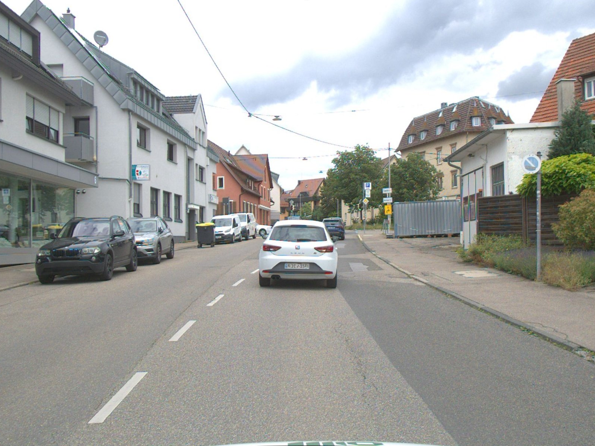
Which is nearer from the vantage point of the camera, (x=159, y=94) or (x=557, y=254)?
(x=557, y=254)

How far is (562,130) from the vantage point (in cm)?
2088

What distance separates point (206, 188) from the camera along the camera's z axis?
159 feet

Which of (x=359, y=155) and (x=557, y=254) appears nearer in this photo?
(x=557, y=254)

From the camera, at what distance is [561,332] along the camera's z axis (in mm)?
8118

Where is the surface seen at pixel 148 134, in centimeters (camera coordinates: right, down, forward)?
(-884, -499, 3567)

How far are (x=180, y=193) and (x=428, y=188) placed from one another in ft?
119

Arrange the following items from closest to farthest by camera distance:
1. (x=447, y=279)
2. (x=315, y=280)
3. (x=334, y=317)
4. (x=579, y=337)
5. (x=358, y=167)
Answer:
(x=579, y=337) → (x=334, y=317) → (x=315, y=280) → (x=447, y=279) → (x=358, y=167)

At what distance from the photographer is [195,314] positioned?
9.58 metres

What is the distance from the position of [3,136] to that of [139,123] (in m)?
13.9

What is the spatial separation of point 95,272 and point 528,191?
1198 centimetres

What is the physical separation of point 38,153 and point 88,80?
10126mm

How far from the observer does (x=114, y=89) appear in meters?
31.6

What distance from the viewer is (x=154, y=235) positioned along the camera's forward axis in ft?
69.5

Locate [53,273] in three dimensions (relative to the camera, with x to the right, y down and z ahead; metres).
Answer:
(-6.17, 1.21, 15.28)

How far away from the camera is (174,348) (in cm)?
701

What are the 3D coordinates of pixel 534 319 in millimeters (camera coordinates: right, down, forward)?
(3599, 1396, 9067)

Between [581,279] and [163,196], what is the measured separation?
29.3 m

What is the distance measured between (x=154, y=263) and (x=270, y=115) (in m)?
16.4

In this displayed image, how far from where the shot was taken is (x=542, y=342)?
770 centimetres

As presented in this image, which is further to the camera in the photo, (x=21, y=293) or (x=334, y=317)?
(x=21, y=293)

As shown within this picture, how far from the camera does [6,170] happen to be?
64.3 feet

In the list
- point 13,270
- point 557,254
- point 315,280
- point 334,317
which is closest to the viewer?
point 334,317
